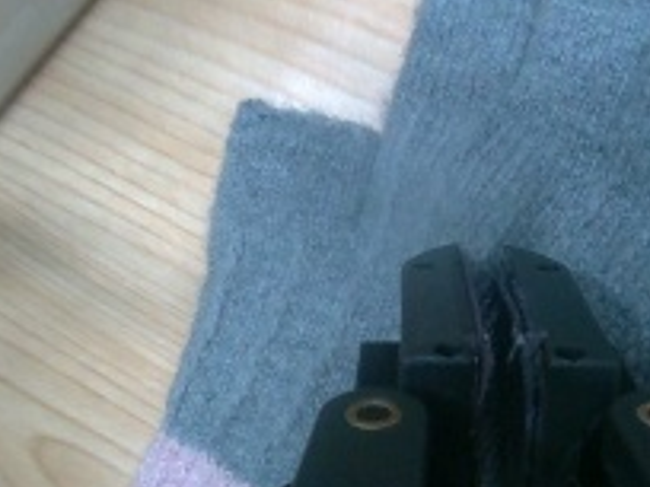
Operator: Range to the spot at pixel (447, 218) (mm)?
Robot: 102 millimeters
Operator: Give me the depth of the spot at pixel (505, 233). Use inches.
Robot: 4 inches
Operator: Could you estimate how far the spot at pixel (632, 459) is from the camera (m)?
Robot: 0.06 meters
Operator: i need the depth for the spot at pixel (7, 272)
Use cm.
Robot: 18 centimeters
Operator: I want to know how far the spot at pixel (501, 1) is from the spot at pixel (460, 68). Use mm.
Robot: 12 millimeters
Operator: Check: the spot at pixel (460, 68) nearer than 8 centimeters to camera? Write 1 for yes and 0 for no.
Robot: 0
